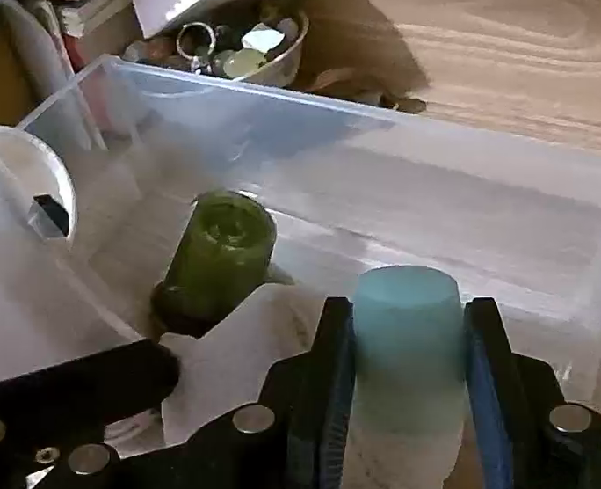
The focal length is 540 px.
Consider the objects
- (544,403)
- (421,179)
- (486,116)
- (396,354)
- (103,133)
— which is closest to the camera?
(544,403)

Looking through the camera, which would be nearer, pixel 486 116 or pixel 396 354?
pixel 396 354

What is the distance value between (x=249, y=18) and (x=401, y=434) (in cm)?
24.4

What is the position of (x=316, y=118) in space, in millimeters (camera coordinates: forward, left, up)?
(203, -6, 48)

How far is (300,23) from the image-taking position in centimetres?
29.0

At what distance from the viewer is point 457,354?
10.9cm

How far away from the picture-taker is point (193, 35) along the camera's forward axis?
27.5cm

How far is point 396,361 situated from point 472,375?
0.02 meters

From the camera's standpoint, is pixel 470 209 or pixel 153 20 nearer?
pixel 470 209

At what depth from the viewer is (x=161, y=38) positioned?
28.1 centimetres

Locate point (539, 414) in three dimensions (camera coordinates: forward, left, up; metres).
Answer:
(0.079, -0.037, -0.029)

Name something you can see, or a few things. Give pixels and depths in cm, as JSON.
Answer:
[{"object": "green jar", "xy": [220, 254], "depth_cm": 20.0}, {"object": "bin", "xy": [502, 215], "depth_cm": 19.5}, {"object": "teal cap", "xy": [409, 346], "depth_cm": 10.9}]

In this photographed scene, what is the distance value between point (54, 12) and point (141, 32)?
57 millimetres

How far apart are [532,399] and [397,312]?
36mm

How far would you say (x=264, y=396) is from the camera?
0.09 metres

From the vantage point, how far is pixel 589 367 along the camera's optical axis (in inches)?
4.55

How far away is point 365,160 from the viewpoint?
0.21 m

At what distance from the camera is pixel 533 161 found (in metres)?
0.16
